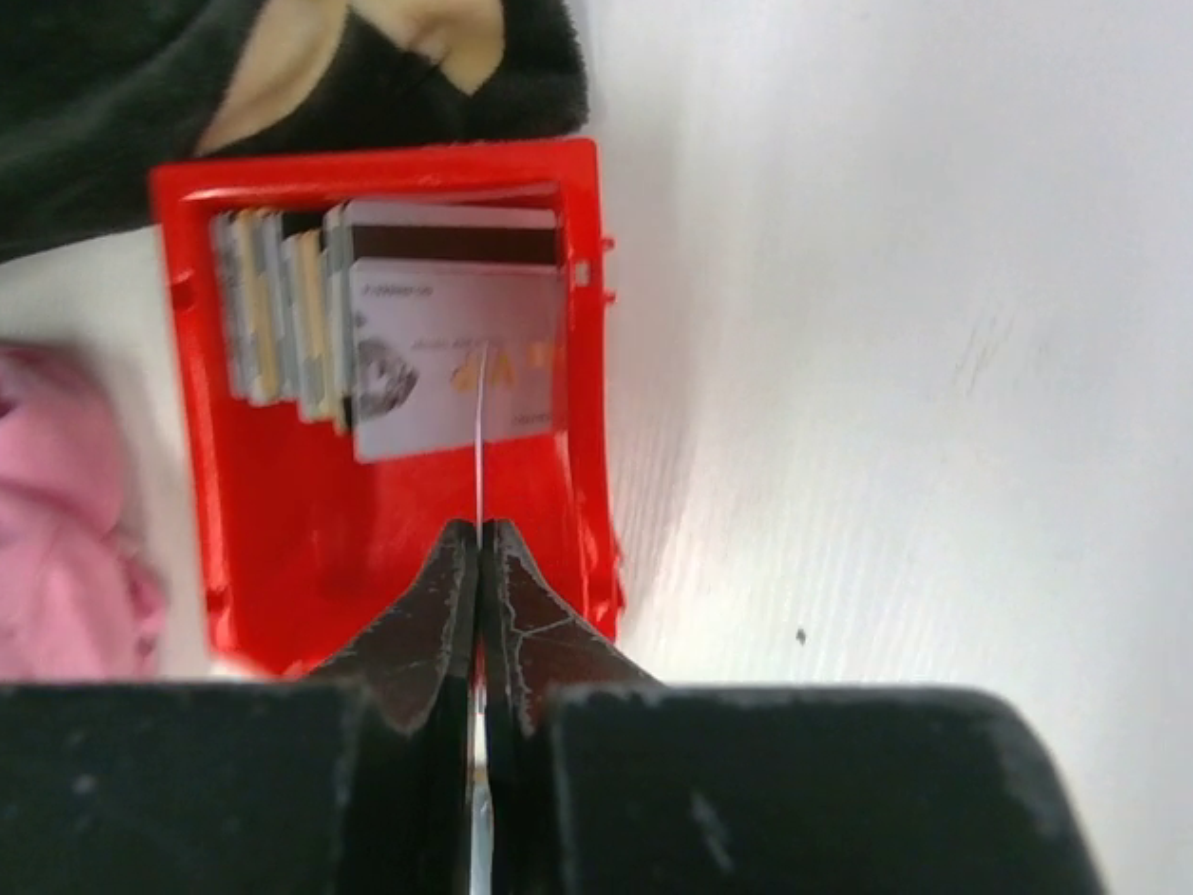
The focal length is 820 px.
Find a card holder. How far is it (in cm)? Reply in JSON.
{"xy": [321, 523], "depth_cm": 29.6}
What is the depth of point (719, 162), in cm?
28.4
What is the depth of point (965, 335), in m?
0.29
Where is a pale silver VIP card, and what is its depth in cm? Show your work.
Location: (439, 310)
Edge pixels: (456, 263), (456, 447)
Size in pixels = 447 - 263 = 184 px
Actual size ≈ 5.7 cm
Distance from the camera = focal length × actual size / size in pixels = 820 × 5.7 / 184 = 25.4 cm
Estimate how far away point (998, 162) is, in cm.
27.9
